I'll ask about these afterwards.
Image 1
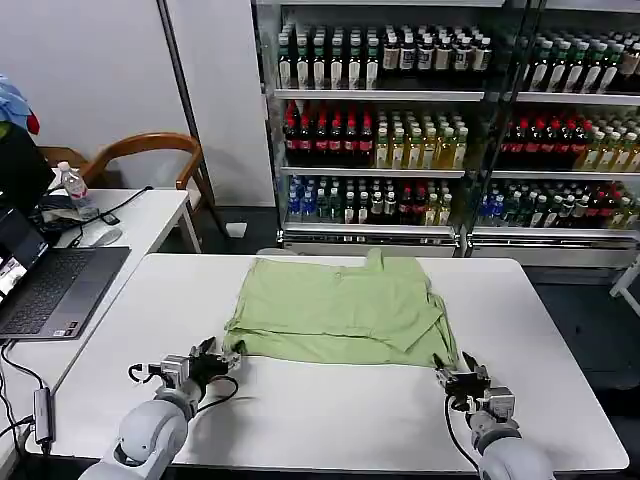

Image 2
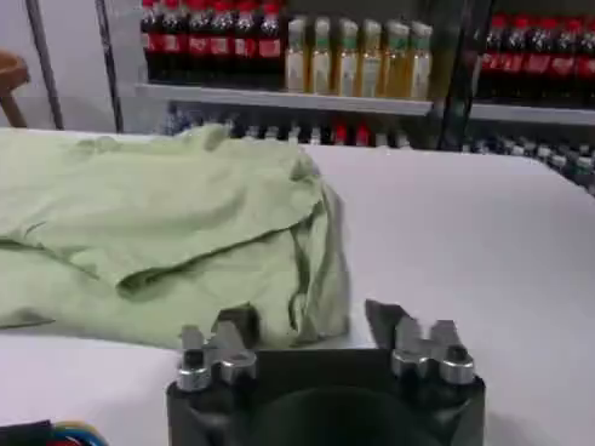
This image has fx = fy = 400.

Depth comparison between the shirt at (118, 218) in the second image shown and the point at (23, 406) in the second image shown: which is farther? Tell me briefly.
It's the shirt at (118, 218) in the second image shown.

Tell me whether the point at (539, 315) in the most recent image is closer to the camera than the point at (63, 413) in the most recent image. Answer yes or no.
No

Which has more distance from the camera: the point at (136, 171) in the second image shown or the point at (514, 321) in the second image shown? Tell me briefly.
The point at (136, 171) in the second image shown is deeper.

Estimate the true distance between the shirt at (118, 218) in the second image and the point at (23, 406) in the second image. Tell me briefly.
15.7 cm or so.

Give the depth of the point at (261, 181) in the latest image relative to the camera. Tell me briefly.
The depth is 39.1 cm.

